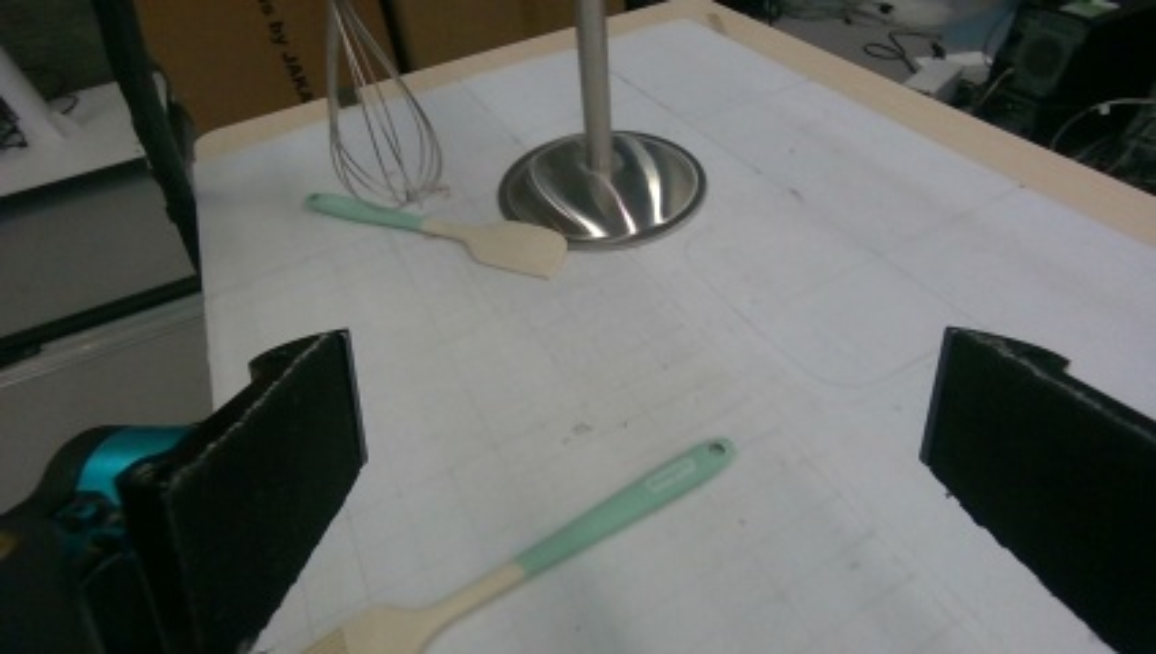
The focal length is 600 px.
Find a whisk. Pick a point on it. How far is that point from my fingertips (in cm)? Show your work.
Where the fingertips would meet: pixel (625, 360), depth ≈ 11.2 cm
Whisk: pixel (388, 153), depth ≈ 48.4 cm
Forward = object depth - fingertip depth = 48.4 - 11.2 = 37.2 cm
Right of the fingertips ≈ -16.4 cm
Down from the fingertips ≈ -14.7 cm
Distance = sqrt(forward^2 + right^2 + down^2) = sqrt(37.2^2 + (-16.4)^2 + (-14.7)^2) = 43.2 cm
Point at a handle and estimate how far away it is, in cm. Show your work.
Pixel: (699, 464)
Opposite edges: (522, 567), (732, 445)
Apparent size = sqrt((732 - 522)^2 + (567 - 445)^2) = 243 px
True size ≈ 10.5 cm
Distance from the camera = focal length * true size / apparent size = 600 * 10.5 / 243 = 25.9 cm
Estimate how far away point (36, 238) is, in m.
1.574
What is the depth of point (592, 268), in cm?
36.4
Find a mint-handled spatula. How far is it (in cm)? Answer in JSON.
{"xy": [383, 622], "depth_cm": 22.5}
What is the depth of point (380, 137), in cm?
50.5
